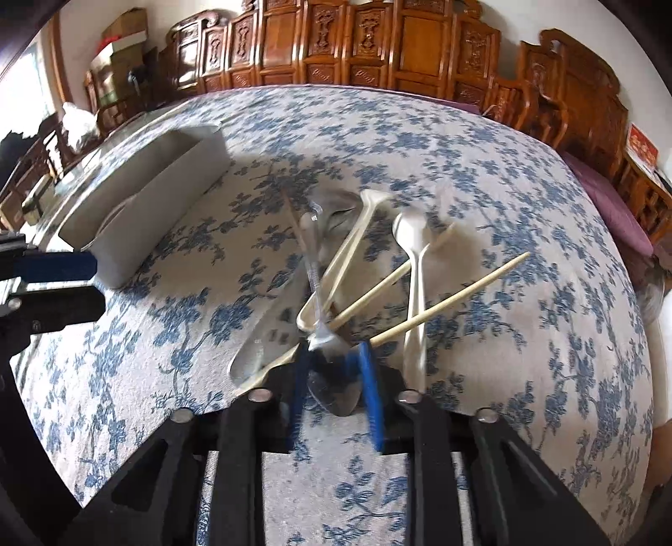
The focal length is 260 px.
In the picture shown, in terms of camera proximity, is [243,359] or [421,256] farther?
[421,256]

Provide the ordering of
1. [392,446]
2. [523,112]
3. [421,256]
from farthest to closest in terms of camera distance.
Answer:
[523,112]
[421,256]
[392,446]

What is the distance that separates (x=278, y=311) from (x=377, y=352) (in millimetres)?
65

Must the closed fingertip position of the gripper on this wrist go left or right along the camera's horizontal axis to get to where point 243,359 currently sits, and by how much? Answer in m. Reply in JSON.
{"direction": "left", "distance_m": 0.054}

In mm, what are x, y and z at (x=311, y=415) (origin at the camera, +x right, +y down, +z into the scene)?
(-12, 69, 123)

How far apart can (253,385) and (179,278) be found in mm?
107

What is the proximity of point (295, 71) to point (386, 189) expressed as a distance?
124.0 centimetres

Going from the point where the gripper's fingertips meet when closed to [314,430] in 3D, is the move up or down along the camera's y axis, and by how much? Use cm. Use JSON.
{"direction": "down", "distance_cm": 3.9}

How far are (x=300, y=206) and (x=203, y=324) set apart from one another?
0.128 meters

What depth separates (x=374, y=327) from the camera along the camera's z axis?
0.153 meters

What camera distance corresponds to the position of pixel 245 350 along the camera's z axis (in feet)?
0.472

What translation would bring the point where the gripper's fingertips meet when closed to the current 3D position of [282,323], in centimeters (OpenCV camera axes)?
(-3.3, -1.2, 2.4)

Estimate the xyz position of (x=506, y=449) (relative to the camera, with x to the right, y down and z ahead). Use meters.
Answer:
(0.048, 0.046, 0.049)

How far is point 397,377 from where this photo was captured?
0.293ft

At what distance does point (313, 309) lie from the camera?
0.148 m

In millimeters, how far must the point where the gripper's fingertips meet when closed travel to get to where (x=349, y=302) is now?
42

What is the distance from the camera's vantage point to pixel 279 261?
0.183 m

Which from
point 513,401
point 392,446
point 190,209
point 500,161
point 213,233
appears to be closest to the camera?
point 392,446

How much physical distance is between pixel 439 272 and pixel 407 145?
0.211 meters

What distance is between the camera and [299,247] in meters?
0.190

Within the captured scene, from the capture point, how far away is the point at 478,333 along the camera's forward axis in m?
0.147

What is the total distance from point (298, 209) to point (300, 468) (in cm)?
19.3

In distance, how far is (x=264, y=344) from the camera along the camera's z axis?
0.478ft

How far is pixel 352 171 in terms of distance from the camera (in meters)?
0.251

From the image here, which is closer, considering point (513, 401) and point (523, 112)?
point (513, 401)

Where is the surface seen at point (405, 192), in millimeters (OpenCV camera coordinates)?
(68, -88, 232)

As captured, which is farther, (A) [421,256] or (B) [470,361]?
(A) [421,256]
